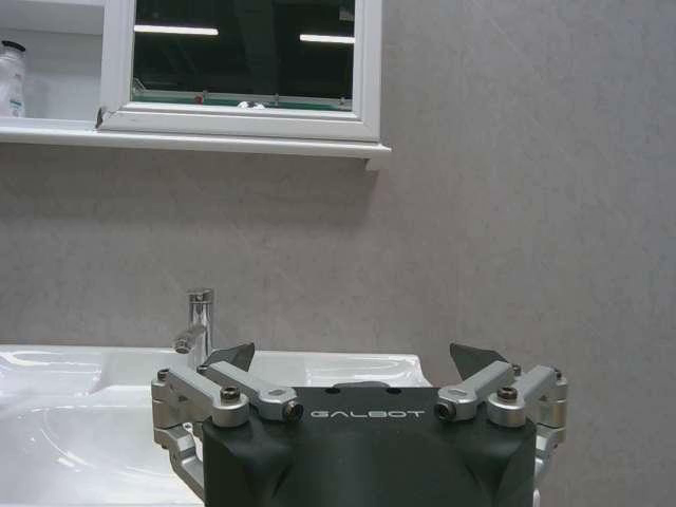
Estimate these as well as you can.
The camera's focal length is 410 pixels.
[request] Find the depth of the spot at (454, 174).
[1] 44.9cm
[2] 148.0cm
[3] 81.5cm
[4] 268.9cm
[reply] 3
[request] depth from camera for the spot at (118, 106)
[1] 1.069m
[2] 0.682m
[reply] 2
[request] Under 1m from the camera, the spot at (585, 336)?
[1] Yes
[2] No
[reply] 1
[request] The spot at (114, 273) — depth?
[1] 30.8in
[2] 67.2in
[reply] 1
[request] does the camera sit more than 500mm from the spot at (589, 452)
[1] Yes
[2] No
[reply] 1
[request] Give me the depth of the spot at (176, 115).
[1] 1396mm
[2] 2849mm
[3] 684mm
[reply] 3
